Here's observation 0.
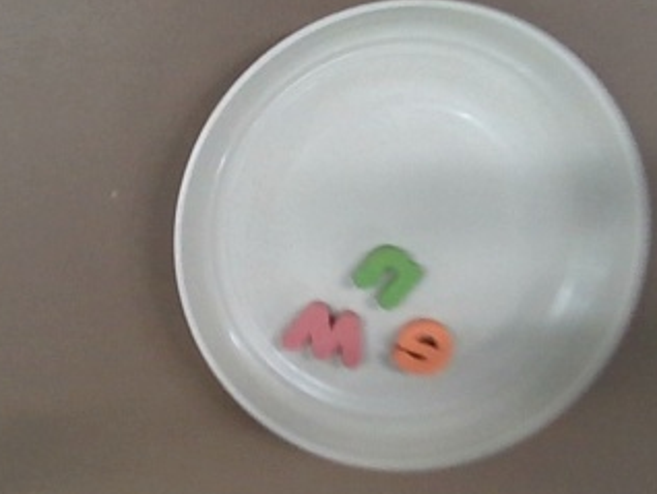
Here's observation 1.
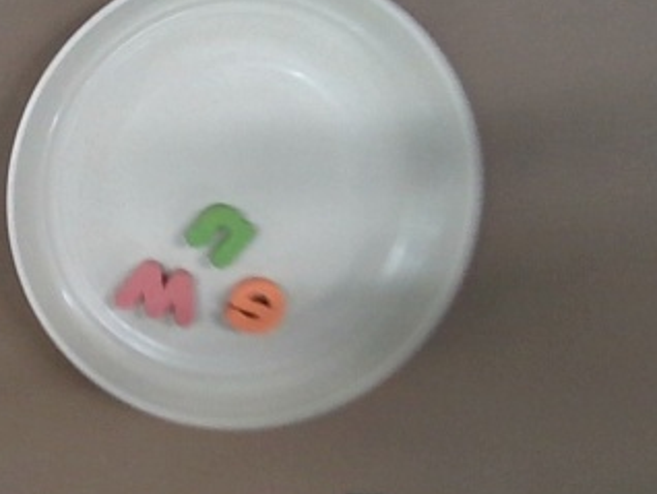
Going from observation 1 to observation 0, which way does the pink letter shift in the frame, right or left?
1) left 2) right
2)

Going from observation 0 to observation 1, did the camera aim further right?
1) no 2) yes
2)

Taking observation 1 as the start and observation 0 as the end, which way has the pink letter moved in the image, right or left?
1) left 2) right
2)

